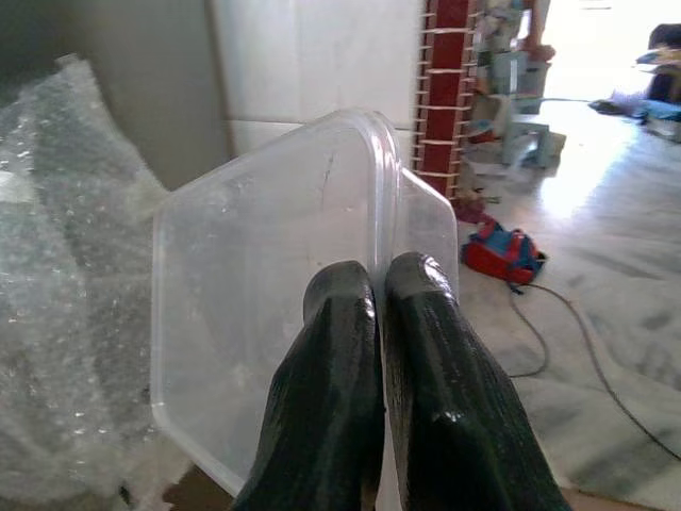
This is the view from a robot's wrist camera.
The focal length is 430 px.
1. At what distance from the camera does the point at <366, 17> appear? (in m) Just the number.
0.557
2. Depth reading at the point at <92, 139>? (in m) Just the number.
0.344
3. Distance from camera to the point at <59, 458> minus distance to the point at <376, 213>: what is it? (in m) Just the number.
0.173
